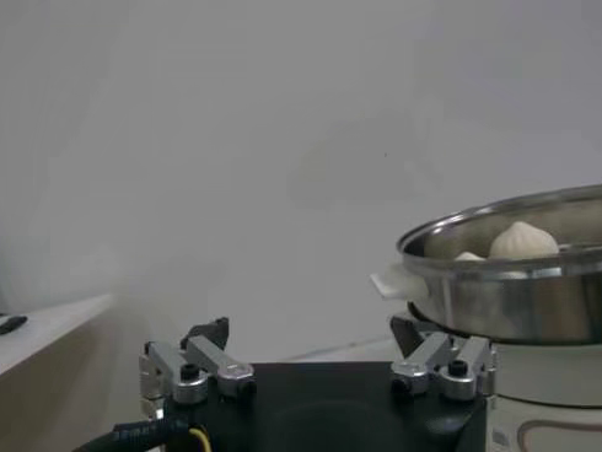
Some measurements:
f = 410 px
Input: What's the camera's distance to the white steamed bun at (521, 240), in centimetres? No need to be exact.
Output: The distance from the camera to the white steamed bun at (521, 240) comes out to 48 cm.
